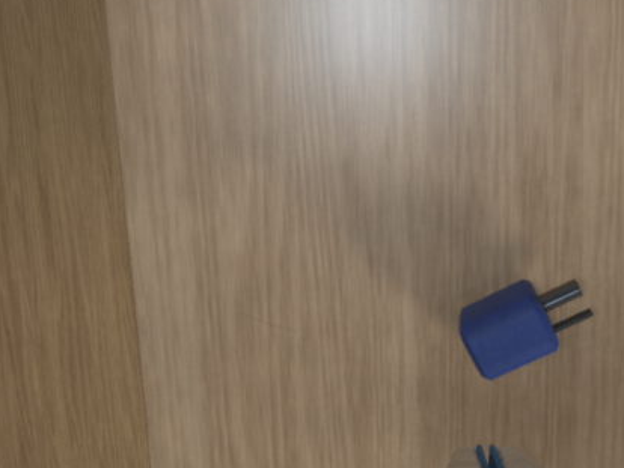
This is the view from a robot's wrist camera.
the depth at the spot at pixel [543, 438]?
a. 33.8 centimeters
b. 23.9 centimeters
a. 33.8 centimeters
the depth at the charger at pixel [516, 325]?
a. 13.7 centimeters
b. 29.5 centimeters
b. 29.5 centimeters
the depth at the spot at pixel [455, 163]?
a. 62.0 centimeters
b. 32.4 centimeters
b. 32.4 centimeters
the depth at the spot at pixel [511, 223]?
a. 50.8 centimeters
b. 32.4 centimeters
b. 32.4 centimeters
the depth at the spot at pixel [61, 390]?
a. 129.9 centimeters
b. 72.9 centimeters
a. 129.9 centimeters
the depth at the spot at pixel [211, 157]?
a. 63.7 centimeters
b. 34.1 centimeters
b. 34.1 centimeters
